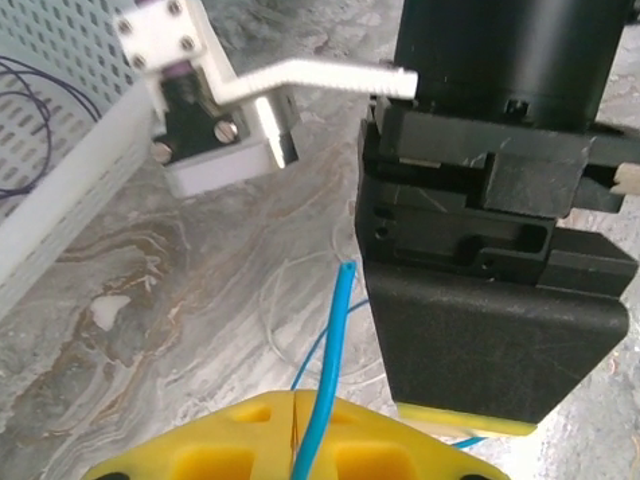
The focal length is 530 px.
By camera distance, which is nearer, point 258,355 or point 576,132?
point 576,132

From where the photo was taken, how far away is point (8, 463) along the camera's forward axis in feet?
0.853

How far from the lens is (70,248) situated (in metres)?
0.298

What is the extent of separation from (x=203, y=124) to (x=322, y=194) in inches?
7.14

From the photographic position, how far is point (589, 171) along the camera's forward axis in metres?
0.124

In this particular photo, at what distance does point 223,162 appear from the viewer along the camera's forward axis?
14.3 cm

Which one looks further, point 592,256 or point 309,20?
point 309,20

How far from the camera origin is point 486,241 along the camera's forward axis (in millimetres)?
123

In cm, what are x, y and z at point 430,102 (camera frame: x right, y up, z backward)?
(2.8, 3.5, -13.5)

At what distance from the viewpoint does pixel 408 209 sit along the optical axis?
0.121 metres

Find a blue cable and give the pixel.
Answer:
(330, 358)

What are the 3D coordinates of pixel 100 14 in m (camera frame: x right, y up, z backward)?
(-0.109, 0.112, -0.250)

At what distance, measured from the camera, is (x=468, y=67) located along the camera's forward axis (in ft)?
0.422

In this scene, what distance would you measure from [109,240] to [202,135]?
0.613ft

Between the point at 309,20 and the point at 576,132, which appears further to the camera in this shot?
the point at 309,20

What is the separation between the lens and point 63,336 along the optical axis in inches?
11.09

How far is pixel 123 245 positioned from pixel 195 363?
0.266ft

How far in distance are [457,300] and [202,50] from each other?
0.281ft
